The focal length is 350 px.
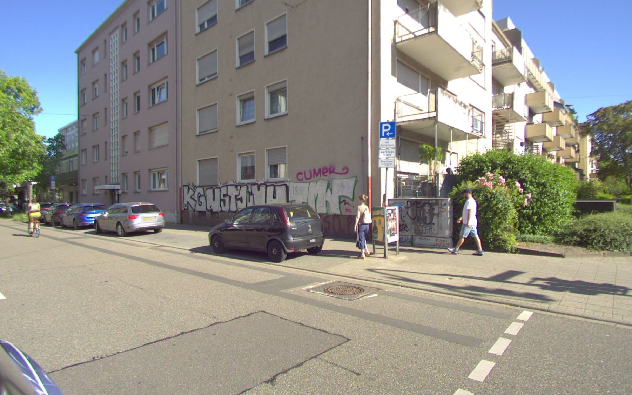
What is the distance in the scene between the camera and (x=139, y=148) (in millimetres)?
24655

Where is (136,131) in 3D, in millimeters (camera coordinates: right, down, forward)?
(-12689, -4588, 24516)

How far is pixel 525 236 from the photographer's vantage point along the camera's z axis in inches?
397

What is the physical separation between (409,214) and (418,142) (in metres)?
4.27

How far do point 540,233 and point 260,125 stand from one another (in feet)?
37.3

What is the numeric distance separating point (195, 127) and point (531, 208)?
1643cm

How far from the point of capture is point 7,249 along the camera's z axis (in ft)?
38.4

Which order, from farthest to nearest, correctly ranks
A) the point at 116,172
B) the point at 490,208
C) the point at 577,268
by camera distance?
the point at 116,172 > the point at 490,208 > the point at 577,268

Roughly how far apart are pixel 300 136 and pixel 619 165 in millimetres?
58884

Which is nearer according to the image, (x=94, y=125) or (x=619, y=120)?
(x=94, y=125)

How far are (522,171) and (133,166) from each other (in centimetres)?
2409

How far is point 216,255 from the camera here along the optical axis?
10.2 metres

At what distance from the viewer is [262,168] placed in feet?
51.2

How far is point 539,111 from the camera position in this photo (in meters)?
33.2

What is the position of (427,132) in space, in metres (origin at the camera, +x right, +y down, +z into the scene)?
(4.36, -2.47, 13.77)

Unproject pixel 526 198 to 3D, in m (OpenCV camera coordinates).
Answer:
(5.57, 0.01, 9.39)

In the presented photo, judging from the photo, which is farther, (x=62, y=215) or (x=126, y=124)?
(x=126, y=124)

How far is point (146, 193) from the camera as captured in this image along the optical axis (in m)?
23.4

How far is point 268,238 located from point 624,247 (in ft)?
28.6

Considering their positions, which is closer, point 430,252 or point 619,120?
point 430,252

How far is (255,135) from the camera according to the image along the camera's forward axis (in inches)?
628

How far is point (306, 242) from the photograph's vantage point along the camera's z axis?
868cm

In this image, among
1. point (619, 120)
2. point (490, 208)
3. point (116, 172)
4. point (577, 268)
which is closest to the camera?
point (577, 268)
